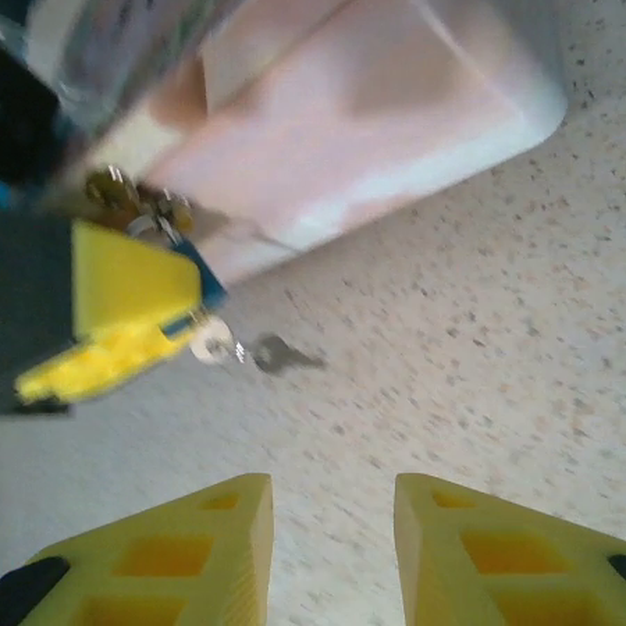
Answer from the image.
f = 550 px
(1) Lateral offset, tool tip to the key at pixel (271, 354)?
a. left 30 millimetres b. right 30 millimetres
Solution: a
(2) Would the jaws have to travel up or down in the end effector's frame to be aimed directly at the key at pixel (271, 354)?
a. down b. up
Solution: a
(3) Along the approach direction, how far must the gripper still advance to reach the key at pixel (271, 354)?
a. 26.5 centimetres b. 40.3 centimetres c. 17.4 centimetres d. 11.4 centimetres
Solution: c
